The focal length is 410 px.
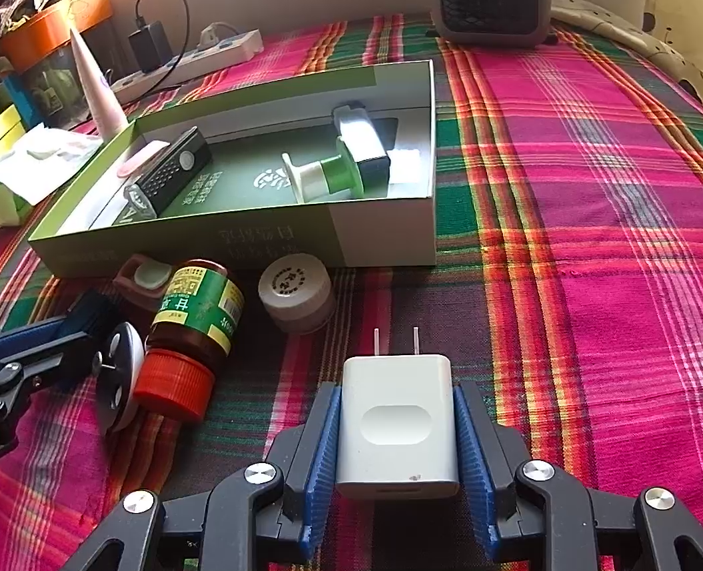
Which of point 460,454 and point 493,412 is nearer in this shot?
point 460,454

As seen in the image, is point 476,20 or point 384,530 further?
point 476,20

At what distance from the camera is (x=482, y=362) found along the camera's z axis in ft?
0.44

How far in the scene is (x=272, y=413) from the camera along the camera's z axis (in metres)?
0.14

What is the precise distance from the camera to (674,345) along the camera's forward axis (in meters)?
0.12

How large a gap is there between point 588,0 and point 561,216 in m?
0.49

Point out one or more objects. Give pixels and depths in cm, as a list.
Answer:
- small white jar (296, 301): 14.5 cm
- white plastic plug-in charger (398, 424): 10.6 cm

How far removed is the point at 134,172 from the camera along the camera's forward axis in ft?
0.81

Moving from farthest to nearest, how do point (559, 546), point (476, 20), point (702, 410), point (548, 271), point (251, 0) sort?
point (251, 0)
point (476, 20)
point (548, 271)
point (702, 410)
point (559, 546)

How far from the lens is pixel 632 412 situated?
10.6 centimetres

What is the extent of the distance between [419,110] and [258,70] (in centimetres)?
24.5

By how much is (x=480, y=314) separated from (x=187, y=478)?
4.83 inches

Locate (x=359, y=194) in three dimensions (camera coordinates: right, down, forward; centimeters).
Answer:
(0.3, -4.2, 18.7)

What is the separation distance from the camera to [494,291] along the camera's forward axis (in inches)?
5.95

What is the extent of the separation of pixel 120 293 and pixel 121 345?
0.168 ft

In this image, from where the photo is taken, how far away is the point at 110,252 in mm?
190

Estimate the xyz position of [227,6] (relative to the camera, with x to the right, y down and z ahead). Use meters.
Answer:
(-0.216, -0.454, 0.540)

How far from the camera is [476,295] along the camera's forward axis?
15.2 centimetres
